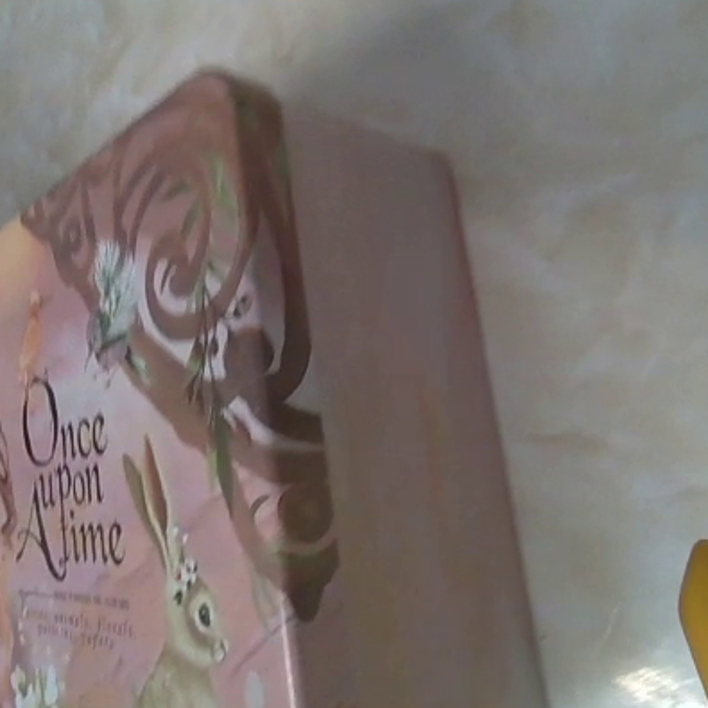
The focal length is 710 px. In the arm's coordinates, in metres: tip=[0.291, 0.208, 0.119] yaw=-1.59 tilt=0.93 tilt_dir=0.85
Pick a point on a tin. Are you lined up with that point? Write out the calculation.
Tin: at (207, 465)
Where the gripper would land, going straight down: (655, 485)
Offset right in the picture: about -0.059 m
Offset up in the picture: about 0.008 m
Picture right, in the arm's axes = (cos(yaw), sin(yaw)) = (cos(-1.59), sin(-1.59)) = (-0.019, -1.000)
Picture up, in the arm's axes = (-sin(yaw), cos(yaw)) = (1.000, -0.019)
Move = offset right * picture right + offset up * picture up = -0.059 * (-0.019, -1.000) + 0.008 * (1.000, -0.019) = (0.009, 0.059) m
New position = tip + move = (0.291, 0.208) + (0.009, 0.059) = (0.300, 0.267) m
Distance to move = sqrt(0.009^2 + 0.059^2) = 0.060 m
Lined up (within 0.02 m)? 0.060 >= 0.02, so no
